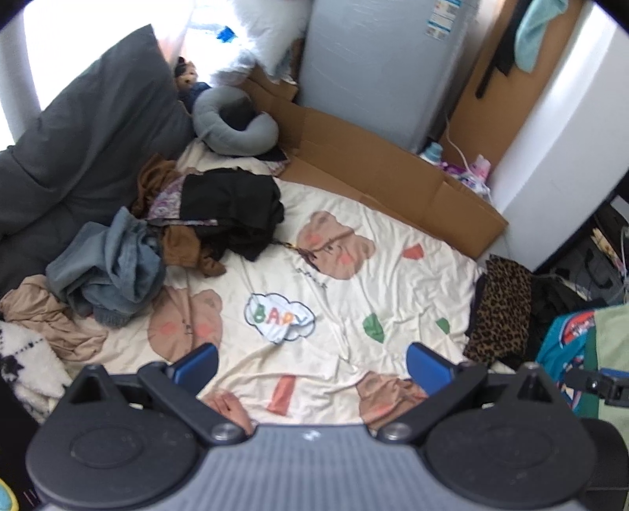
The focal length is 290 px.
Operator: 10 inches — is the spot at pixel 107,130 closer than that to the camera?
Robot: No
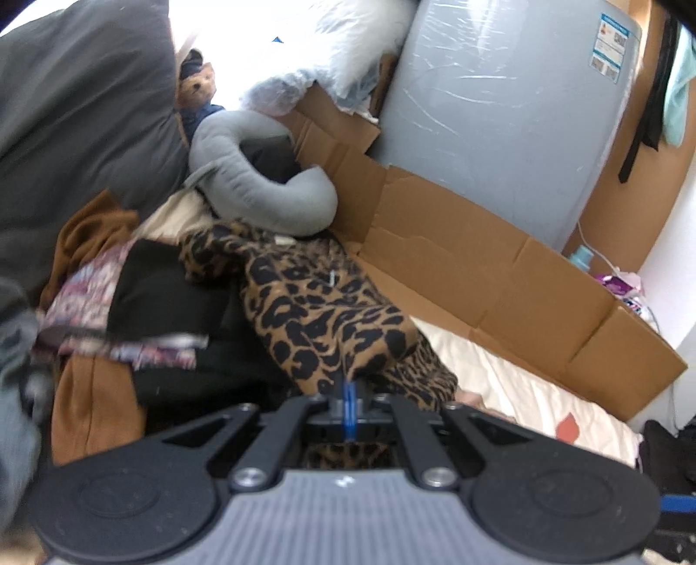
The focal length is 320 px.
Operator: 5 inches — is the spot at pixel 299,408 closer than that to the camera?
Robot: Yes
